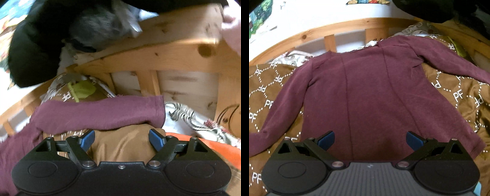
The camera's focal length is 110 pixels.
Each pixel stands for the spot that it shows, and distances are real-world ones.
measured distance the spot at pixel (x=379, y=69) to the spot at pixel (x=375, y=133): 179 mm
the spot at pixel (x=408, y=52) z distance from camera: 304 mm
the spot at pixel (x=352, y=33) distance from viewpoint: 439 mm
the spot at pixel (x=402, y=84) depth: 274 mm
farther object (the spot at pixel (x=379, y=69) | the spot at pixel (x=305, y=136)): the spot at pixel (x=379, y=69)
depth reading for the spot at pixel (x=393, y=56): 311 mm
